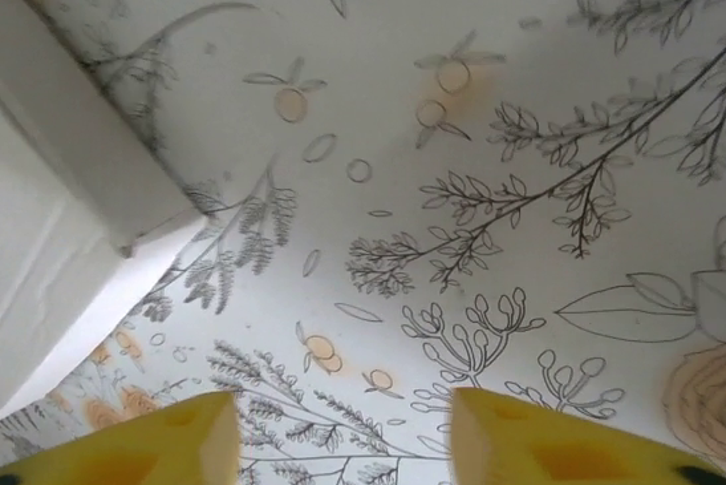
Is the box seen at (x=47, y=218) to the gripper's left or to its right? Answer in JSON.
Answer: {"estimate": "left"}
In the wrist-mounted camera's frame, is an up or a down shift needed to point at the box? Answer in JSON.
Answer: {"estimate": "up"}
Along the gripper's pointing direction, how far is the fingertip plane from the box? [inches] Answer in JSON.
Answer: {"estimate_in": 2.4}
